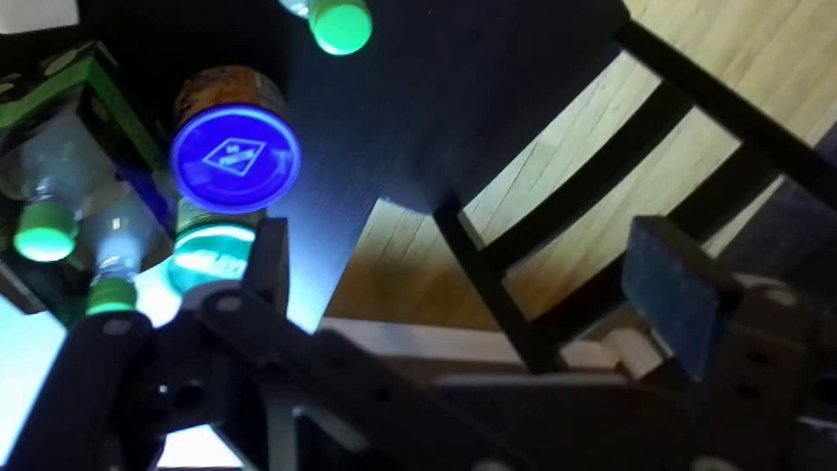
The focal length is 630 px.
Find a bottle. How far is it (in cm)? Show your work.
Location: (58, 164)
Edges: (18, 220), (102, 154)
Span in the image = √((102 - 18)² + (220 - 154)²) = 107 px
Actual span ≈ 5.6 cm
Depth = focal length · actual span / span in the image = 630 · 5.6 / 107 = 33.0 cm
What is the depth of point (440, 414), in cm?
7.8
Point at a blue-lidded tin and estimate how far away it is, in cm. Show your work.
Location: (237, 147)
Edges: (236, 66), (236, 214)
Span in the image = 214 - 66 = 148 px
Actual span ≈ 10.4 cm
Depth = focal length · actual span / span in the image = 630 · 10.4 / 148 = 44.3 cm
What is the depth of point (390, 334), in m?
1.917
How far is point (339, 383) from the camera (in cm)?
8.7
